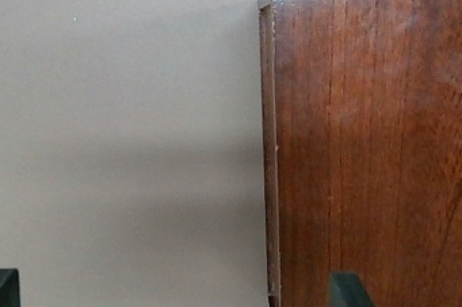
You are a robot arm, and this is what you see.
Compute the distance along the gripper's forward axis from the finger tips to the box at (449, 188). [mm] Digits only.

203

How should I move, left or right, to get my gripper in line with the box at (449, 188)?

right

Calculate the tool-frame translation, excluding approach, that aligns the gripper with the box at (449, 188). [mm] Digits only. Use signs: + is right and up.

(180, -29)

